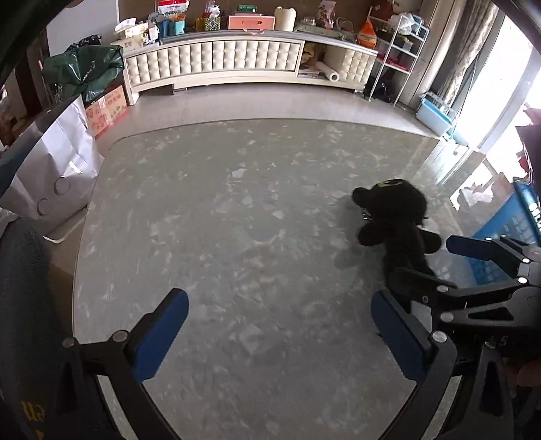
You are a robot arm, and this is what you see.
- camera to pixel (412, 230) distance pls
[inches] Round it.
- About 6 inches from the camera.
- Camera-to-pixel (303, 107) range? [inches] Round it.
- Approximately 45 inches.
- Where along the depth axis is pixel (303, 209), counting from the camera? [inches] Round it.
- About 9 inches.
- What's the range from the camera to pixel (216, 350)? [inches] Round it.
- The depth is 6 inches.
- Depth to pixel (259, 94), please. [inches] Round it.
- That's 46 inches.
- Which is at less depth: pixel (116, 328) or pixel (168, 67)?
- That would be pixel (116, 328).
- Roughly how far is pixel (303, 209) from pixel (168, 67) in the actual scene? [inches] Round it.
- The distance is about 52 inches.
